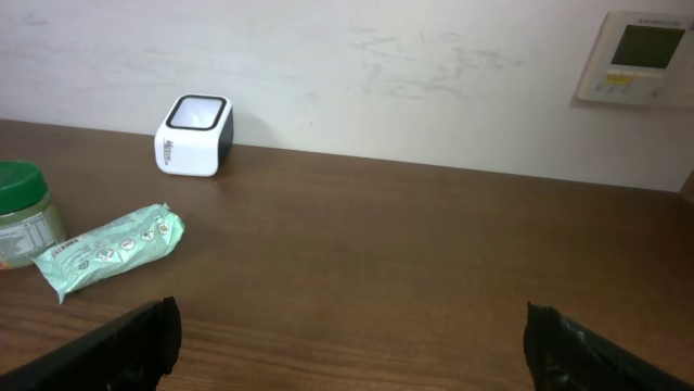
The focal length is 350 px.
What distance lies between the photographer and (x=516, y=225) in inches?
19.01

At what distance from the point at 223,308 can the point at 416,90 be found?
44.3 cm

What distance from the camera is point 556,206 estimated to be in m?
0.540

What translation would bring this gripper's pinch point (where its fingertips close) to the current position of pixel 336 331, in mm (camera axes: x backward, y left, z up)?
(-205, 6, -82)

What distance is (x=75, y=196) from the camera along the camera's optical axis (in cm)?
44.5

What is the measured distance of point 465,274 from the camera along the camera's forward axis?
0.380 meters

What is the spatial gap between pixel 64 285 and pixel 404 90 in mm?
506

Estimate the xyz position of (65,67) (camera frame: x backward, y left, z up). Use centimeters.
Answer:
(-59.8, 47.8, 21.7)

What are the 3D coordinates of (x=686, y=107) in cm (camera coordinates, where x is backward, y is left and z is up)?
(-56.2, -55.2, 14.0)

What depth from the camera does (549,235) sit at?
1.538ft

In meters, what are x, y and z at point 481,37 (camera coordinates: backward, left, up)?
(-0.534, -0.211, 0.239)

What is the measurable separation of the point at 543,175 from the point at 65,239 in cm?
71.0

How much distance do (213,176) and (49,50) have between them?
374mm

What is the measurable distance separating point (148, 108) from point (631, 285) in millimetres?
754

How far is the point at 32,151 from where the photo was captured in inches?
21.54

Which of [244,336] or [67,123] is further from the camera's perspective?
[67,123]

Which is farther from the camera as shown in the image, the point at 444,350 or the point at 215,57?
the point at 215,57

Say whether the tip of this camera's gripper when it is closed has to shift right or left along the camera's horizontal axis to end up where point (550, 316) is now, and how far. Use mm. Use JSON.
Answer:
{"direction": "right", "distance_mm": 50}

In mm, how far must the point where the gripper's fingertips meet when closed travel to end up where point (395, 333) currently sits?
229

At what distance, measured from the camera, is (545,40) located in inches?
20.90

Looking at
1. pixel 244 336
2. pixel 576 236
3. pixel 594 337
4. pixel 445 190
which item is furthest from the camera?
pixel 445 190

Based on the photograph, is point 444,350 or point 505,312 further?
point 505,312

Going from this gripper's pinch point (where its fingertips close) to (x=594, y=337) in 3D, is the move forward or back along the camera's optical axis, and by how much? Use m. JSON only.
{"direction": "back", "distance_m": 0.021}

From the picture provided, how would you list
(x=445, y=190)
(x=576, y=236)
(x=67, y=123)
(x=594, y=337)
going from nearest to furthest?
(x=594, y=337) → (x=576, y=236) → (x=445, y=190) → (x=67, y=123)

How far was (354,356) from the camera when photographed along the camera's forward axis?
0.280 metres

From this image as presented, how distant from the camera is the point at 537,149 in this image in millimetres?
613

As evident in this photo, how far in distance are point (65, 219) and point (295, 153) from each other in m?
0.339
